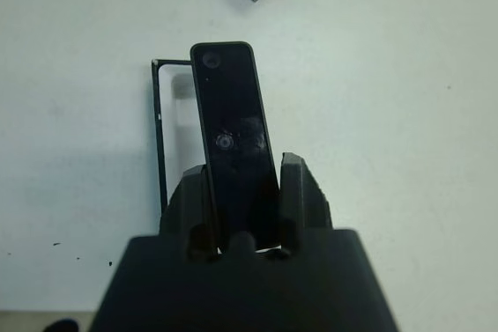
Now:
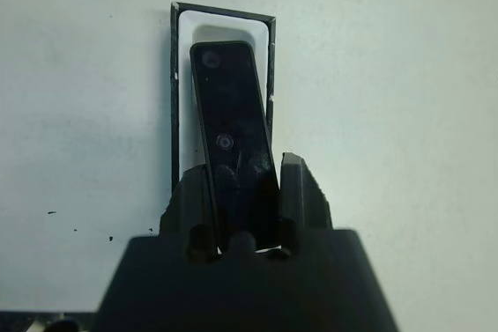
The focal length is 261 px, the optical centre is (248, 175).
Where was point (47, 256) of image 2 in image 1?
[52, 285]
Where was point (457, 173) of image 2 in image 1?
[423, 178]
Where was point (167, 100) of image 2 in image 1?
[153, 137]
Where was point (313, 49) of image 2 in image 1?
[276, 83]
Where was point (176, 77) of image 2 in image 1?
[159, 117]
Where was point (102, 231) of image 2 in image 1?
[101, 256]
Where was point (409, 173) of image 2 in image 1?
[377, 181]
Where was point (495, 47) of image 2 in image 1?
[441, 63]
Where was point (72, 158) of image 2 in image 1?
[73, 193]
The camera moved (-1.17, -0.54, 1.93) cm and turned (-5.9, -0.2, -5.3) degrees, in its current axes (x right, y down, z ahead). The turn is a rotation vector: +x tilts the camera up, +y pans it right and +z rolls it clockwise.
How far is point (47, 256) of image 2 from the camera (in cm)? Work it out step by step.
Same point in image 1: (52, 285)
Lens distortion: small
With the camera's turn undone = (52, 285) rotated by (5.9, 0.2, 5.3) degrees = (52, 237)
Shift in y = 237 - 256 = -19 px
Pixels from centre = 237 - 175 = 62 px
Depth = (focal length · move down - pixels from centre · move ahead) / shift = (261 · (-0.54) - 62 · 1.93) / (-19) = (-140.94 - 119.66) / (-19) = -260.6 / (-19) = 13.7 cm
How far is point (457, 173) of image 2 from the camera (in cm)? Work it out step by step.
Same point in image 1: (423, 178)
Lens distortion: small
With the camera's turn undone = (423, 178) rotated by (5.9, 0.2, 5.3) degrees = (425, 167)
Shift in x = 425 - 457 = -32 px
Pixels from centre = 425 - 248 = 177 px
Depth = (focal length · move right - pixels from centre · move ahead) / shift = (261 · (-1.17) - 177 · 1.93) / (-32) = (-305.37 - 341.61) / (-32) = -646.98 / (-32) = 20.2 cm
